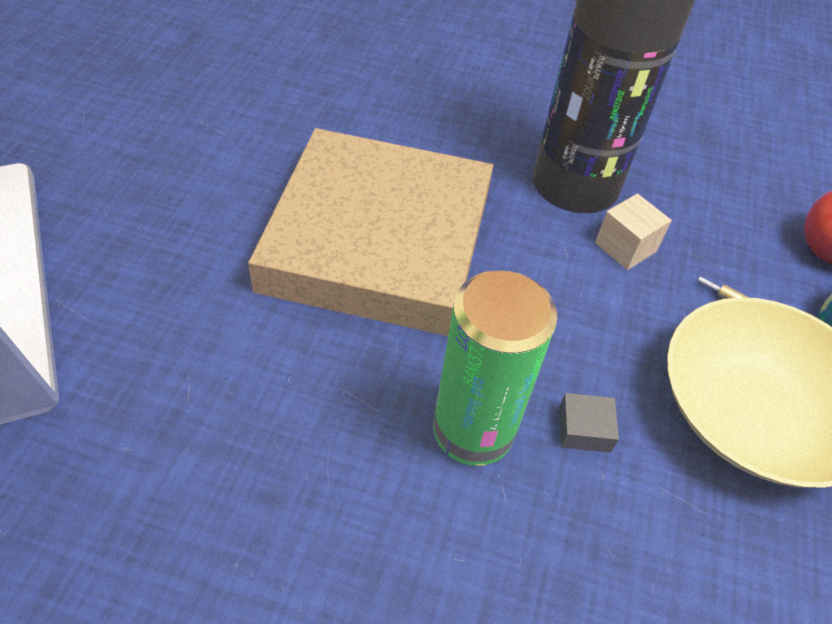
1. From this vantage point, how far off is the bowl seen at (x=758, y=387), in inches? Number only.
20.2
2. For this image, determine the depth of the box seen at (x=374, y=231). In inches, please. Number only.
21.1
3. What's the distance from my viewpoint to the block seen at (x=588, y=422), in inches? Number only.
18.5
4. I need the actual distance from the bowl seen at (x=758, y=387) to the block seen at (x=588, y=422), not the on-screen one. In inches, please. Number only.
5.3
